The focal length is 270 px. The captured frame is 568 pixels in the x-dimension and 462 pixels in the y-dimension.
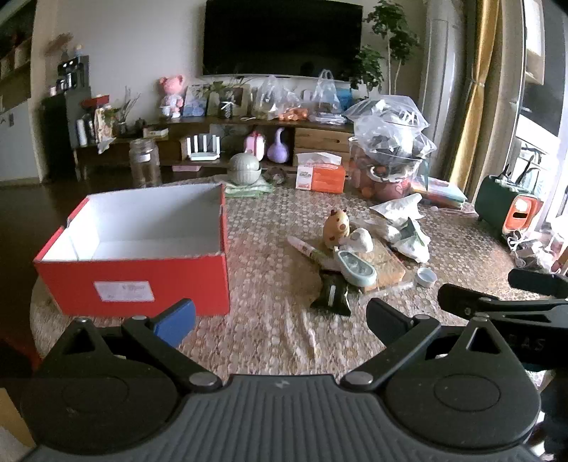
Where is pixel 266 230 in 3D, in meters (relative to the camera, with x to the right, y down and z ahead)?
(-0.032, -0.014, 0.547)

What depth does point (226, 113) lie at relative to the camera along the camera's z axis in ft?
5.98

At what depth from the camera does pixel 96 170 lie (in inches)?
81.98

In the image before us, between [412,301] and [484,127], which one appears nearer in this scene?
[412,301]

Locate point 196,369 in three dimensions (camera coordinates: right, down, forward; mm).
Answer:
(-23, 36, 63)

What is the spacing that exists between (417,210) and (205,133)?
5.730 feet

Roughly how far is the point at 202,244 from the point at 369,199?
0.47m

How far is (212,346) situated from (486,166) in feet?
6.44

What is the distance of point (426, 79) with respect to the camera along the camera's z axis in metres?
1.46

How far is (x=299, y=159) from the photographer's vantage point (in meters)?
0.73

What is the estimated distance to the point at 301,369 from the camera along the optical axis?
0.949 feet

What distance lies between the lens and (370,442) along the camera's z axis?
0.04 metres

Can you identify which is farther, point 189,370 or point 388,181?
point 388,181

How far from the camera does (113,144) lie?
1811 mm

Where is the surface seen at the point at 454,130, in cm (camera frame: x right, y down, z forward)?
(121.3, -74.4, 147.9)

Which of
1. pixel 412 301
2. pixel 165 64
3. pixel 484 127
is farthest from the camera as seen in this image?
pixel 165 64

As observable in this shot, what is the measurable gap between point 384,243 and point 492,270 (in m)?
0.29

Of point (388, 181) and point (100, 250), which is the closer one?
point (100, 250)

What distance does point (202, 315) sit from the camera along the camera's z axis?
34.3 cm

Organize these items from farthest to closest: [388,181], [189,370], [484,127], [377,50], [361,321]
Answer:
[377,50]
[484,127]
[388,181]
[361,321]
[189,370]

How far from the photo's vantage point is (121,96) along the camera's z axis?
1.88 metres

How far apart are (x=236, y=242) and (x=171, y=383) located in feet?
1.49

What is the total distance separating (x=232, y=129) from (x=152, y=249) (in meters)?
1.84
